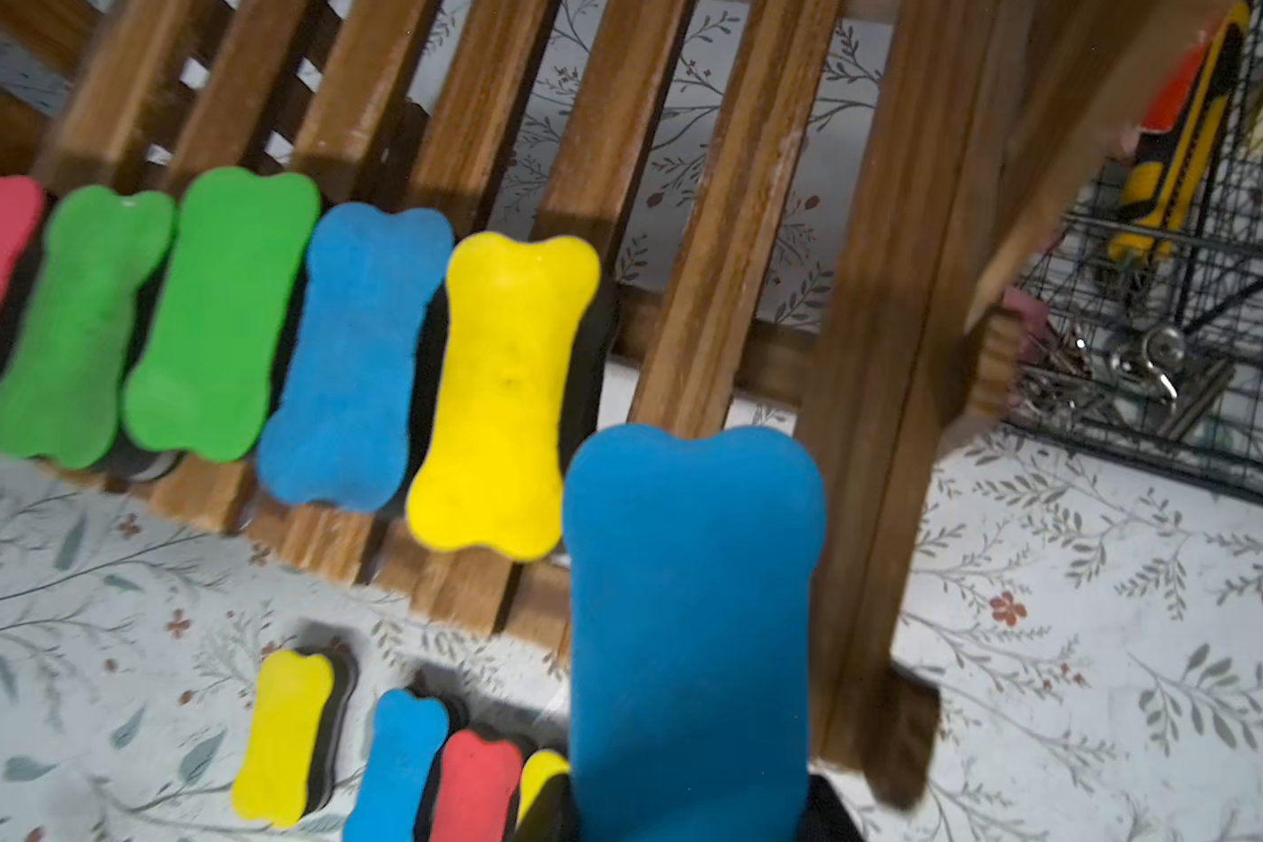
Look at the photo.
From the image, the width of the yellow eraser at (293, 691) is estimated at 1.3 inches.
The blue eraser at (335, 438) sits 5.6 inches from the camera.
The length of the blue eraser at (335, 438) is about 2.7 inches.
